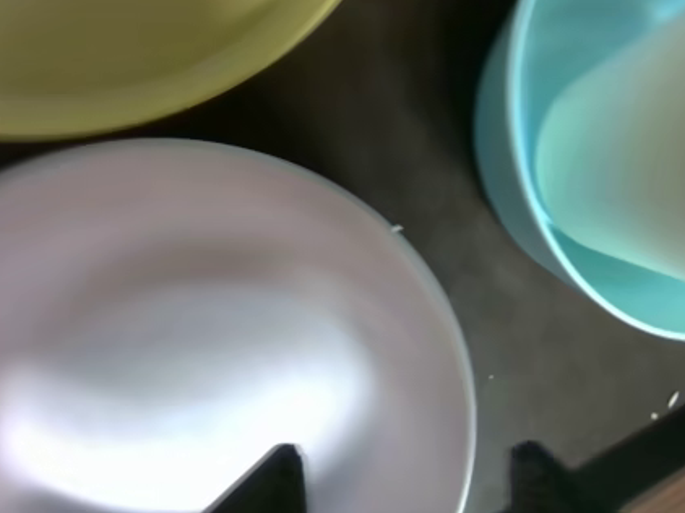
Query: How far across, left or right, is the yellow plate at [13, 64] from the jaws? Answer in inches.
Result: 3.6 in left
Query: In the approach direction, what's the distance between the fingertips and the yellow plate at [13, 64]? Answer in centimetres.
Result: 6.2 cm
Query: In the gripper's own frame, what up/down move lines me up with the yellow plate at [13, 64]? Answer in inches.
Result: 2.5 in up
